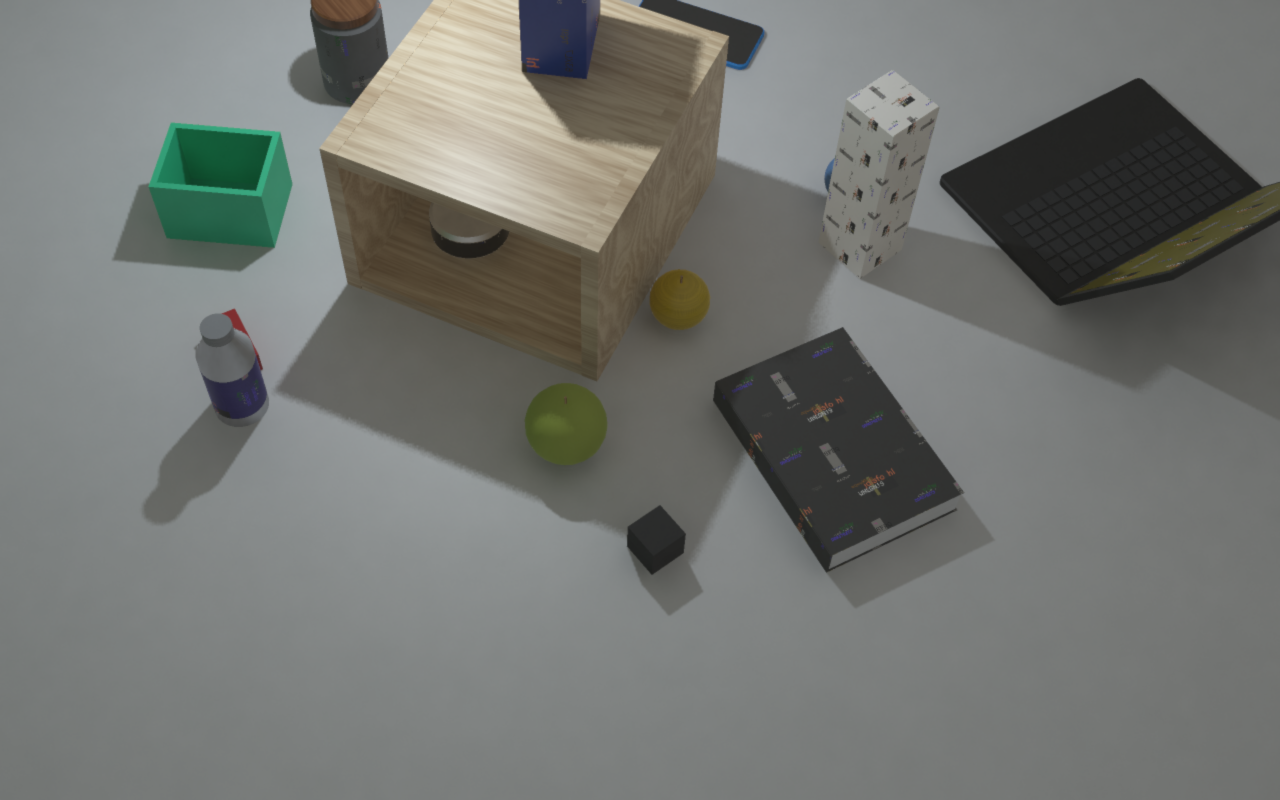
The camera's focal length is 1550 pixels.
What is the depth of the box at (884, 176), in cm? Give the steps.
Physical span: about 9.1 cm
Endpoints: (834, 163), (918, 185)
Span in pixels = sqrt((918 - 834)^2 + (185 - 163)^2) = 87 px
Distance from the camera = focal length * physical span / span in pixels = 1550 * 9.1 / 87 = 162.1 cm
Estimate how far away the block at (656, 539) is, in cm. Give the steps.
Physical span: about 5.0 cm
Endpoints: (640, 518), (672, 560)
Span in pixels = sqrt((672 - 640)^2 + (560 - 518)^2) = 53 px
Distance from the camera = focal length * physical span / span in pixels = 1550 * 5.0 / 53 = 146.2 cm
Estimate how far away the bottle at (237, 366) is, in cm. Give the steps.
Physical span: about 5.3 cm
Endpoints: (203, 378), (257, 360)
Span in pixels = sqrt((257 - 203)^2 + (378 - 360)^2) = 57 px
Distance from the camera = focal length * physical span / span in pixels = 1550 * 5.3 / 57 = 144.1 cm
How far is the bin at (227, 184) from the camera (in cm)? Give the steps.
Physical span: about 14.7 cm
Endpoints: (151, 178), (290, 190)
Span in pixels = sqrt((290 - 151)^2 + (190 - 178)^2) = 140 px
Distance from the camera = focal length * physical span / span in pixels = 1550 * 14.7 / 140 = 162.8 cm
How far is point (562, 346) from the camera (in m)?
1.602
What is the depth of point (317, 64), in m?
1.840
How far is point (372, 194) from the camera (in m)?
1.593
